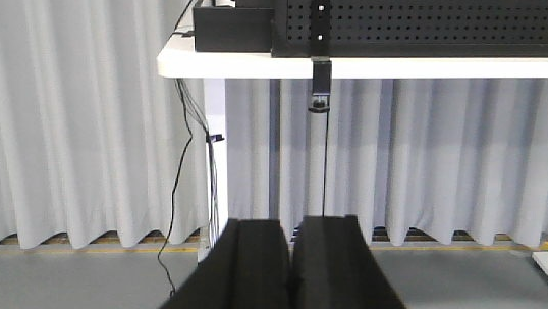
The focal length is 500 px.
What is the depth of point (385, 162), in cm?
170.4
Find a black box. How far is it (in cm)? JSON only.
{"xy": [224, 28], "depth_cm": 82.4}
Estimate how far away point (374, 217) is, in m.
1.78
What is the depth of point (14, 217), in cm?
168.0
